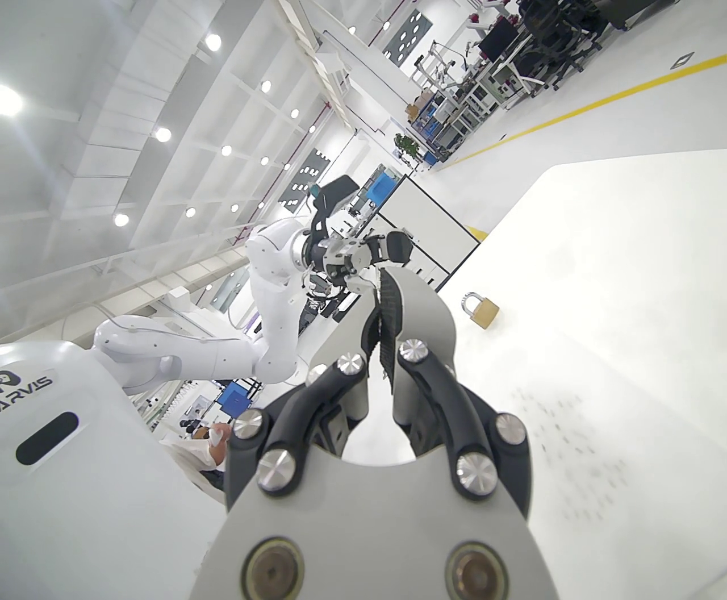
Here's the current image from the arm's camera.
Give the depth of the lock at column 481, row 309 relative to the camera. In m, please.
around 0.446 m
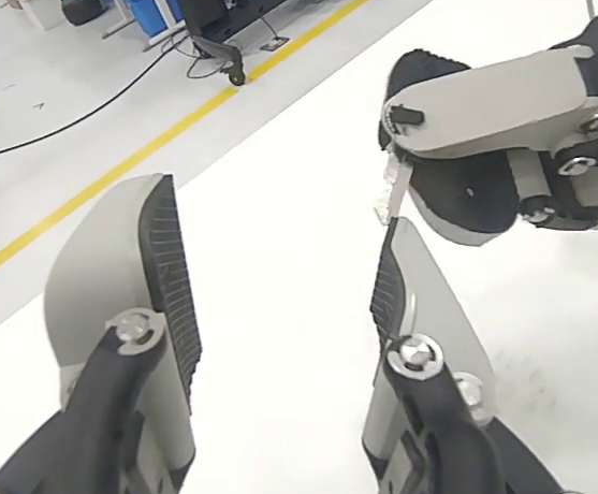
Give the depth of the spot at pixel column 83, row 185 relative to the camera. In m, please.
around 1.984 m
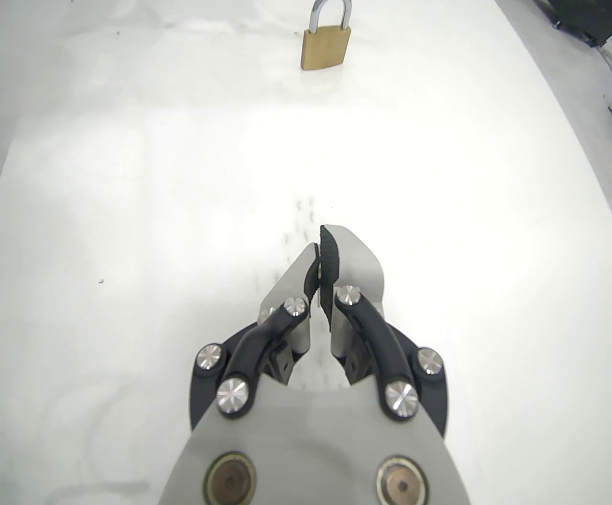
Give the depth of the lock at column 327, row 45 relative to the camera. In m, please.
around 0.204 m
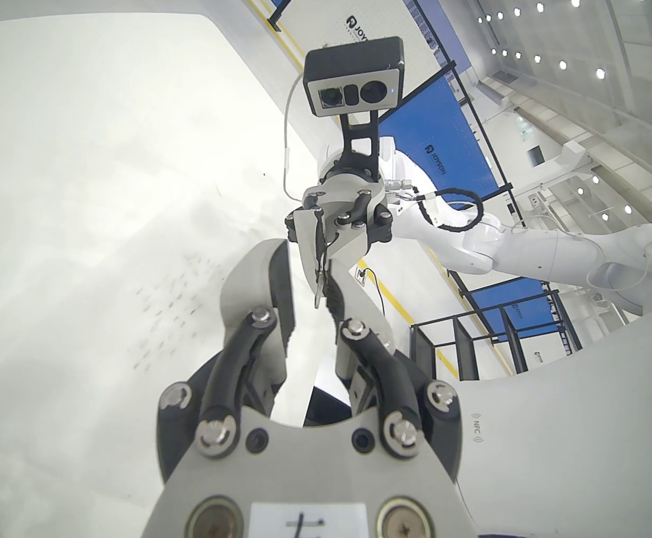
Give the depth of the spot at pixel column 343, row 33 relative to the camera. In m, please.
around 2.243 m
